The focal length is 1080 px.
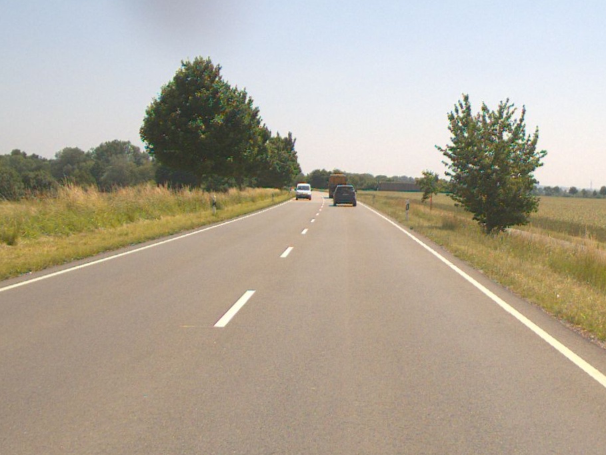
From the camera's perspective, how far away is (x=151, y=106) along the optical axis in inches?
2617

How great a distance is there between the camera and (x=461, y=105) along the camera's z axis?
4605 centimetres

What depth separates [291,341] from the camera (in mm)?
11049

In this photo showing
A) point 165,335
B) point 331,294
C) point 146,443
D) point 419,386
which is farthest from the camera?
point 331,294

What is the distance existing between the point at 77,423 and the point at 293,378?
2224mm

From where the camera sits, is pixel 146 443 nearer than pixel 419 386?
Yes

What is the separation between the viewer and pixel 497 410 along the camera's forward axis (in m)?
7.64

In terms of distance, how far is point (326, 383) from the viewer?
341 inches

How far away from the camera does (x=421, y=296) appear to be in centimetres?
1549

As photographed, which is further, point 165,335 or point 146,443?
point 165,335

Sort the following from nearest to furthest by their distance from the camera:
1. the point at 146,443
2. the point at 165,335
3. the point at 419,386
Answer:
the point at 146,443
the point at 419,386
the point at 165,335

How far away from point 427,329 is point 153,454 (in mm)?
5873

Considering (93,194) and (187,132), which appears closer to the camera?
(93,194)

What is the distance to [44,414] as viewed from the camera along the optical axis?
749 cm

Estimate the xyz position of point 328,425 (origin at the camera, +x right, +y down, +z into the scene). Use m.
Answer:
(0.17, 1.25, 7.19)

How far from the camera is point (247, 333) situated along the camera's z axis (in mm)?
11591

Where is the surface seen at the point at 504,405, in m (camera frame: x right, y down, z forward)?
(1.46, 1.23, 7.75)

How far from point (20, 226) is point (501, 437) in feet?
63.7

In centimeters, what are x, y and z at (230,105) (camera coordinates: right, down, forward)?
(-438, -707, 6548)

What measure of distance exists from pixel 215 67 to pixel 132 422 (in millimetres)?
58298

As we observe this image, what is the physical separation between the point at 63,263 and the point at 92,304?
759cm

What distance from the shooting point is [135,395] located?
321 inches

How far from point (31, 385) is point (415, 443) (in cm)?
344
